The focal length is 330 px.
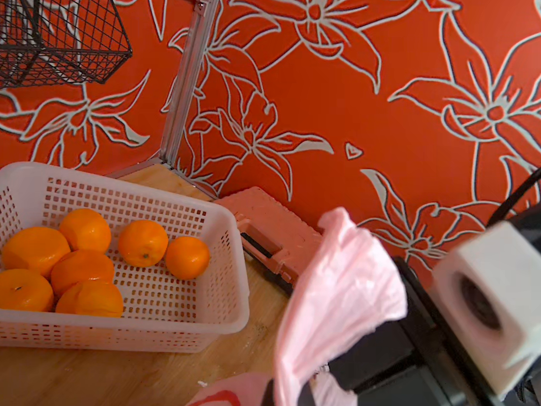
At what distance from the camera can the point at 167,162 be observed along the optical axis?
93.1 centimetres

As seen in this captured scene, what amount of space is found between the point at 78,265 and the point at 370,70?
2.036ft

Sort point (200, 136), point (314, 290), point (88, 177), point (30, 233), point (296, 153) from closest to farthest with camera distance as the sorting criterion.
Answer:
1. point (314, 290)
2. point (30, 233)
3. point (88, 177)
4. point (296, 153)
5. point (200, 136)

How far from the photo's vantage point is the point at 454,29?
1.958ft

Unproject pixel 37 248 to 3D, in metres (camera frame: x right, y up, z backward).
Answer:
(-0.314, -0.058, -0.460)

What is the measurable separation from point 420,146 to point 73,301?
664 mm

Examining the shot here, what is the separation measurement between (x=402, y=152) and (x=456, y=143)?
107mm

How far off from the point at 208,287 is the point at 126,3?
1.602 feet

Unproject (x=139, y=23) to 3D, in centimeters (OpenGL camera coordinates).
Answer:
(-24.7, 31.9, -64.4)

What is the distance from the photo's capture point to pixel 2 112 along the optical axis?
1.671ft

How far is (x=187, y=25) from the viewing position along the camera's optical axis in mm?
762

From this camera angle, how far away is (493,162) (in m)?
0.64

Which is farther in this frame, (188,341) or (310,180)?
(310,180)

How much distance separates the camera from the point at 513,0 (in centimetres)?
54.9

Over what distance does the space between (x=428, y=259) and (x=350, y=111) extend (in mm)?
374

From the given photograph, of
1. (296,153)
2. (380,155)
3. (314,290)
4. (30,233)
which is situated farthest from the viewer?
(296,153)

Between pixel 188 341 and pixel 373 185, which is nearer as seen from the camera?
pixel 188 341

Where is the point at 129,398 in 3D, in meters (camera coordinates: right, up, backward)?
(-0.175, -0.229, -0.413)

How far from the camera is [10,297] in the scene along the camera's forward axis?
1.303ft

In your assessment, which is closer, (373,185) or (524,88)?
(524,88)

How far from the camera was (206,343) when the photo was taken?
1.537ft

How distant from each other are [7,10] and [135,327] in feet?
1.33

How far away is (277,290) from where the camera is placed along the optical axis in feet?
2.17
